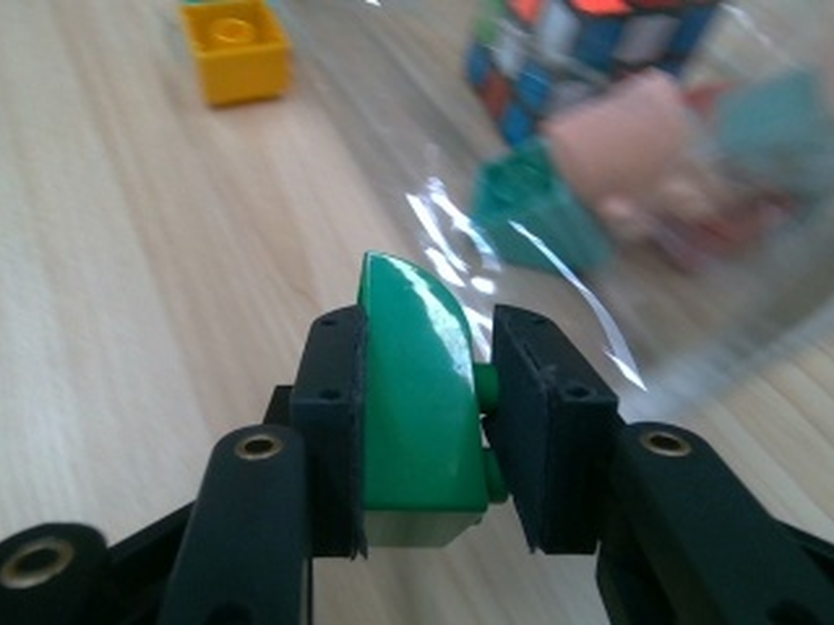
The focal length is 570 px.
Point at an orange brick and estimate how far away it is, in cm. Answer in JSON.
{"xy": [238, 48], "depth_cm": 19.0}
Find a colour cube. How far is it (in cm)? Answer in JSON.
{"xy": [592, 45], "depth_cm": 16.6}
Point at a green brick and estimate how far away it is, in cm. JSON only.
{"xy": [418, 391], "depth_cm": 9.2}
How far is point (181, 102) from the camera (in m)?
0.205
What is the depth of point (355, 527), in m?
0.076
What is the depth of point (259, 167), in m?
0.191
